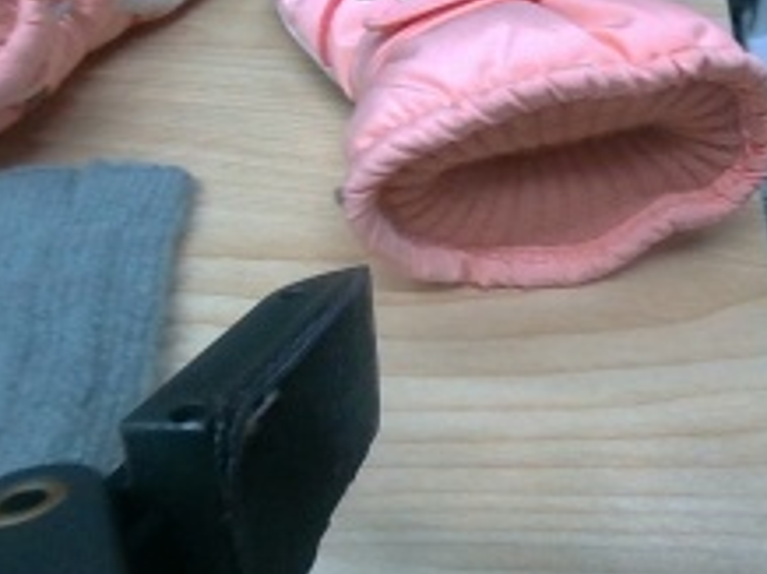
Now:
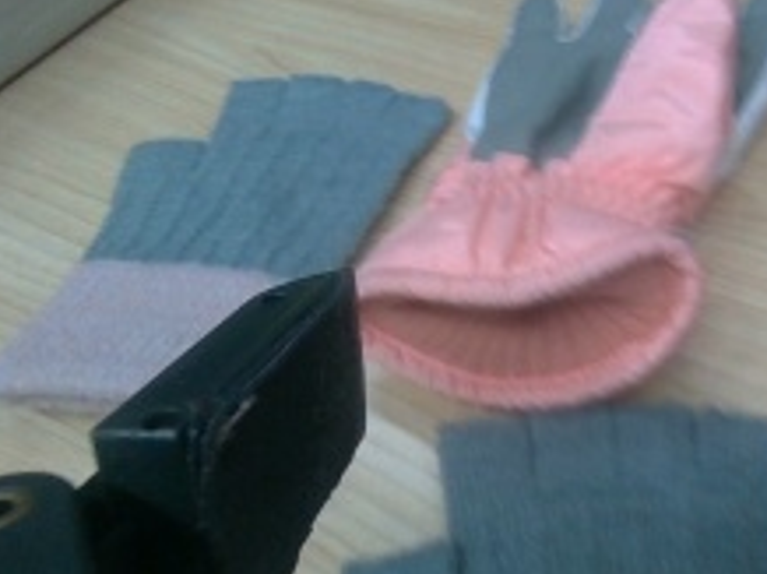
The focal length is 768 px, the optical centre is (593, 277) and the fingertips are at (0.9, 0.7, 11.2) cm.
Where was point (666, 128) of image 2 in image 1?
out of view
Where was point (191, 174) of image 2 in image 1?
out of view
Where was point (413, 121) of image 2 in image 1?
out of view
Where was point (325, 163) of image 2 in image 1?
out of view
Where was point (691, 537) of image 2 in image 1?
[37, 256]
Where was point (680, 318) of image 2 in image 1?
[17, 40]
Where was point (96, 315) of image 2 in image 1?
out of view
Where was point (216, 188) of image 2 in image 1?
out of view
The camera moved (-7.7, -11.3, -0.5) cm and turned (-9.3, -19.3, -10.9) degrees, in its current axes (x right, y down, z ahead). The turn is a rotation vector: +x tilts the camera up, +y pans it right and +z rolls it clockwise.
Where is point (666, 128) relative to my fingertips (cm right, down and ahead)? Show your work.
Match in image 1: out of view, so can't triangulate
Depth: about 22.8 cm
Right of the camera = (x - centre x) * depth / focal length = (666 - 593) * 22.8 / 768 = 2.2 cm
Down from the camera = (y - centre y) * depth / focal length = (128 - 277) * 22.8 / 768 = -4.4 cm
Offset = (right, down, depth) - fingertips = (2.2, -4.4, 22.8) - (0.9, 0.7, 11.2) = (1.3, -5.1, 11.6) cm
Between the fingers? no
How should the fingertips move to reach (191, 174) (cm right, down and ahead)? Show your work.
Match in image 1: out of view, so can't triangulate
Depth: about 28.1 cm
Right of the camera = (x - centre x) * depth / focal length = (191 - 593) * 28.1 / 768 = -14.7 cm
Down from the camera = (y - centre y) * depth / focal length = (174 - 277) * 28.1 / 768 = -3.8 cm
Offset = (right, down, depth) - fingertips = (-14.7, -3.8, 28.1) - (0.9, 0.7, 11.2) = (-15.6, -4.5, 16.9) cm
Between the fingers? no
